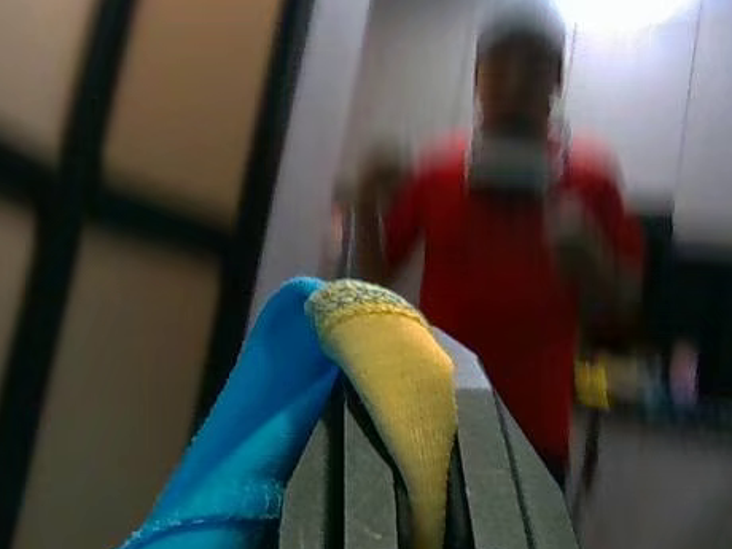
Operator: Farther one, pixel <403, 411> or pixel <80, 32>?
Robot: pixel <80, 32>
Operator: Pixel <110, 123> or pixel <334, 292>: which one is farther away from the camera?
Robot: pixel <110, 123>
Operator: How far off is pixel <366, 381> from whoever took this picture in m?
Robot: 0.081
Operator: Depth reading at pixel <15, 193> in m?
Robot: 0.804
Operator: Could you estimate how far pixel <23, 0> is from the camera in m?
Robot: 0.784
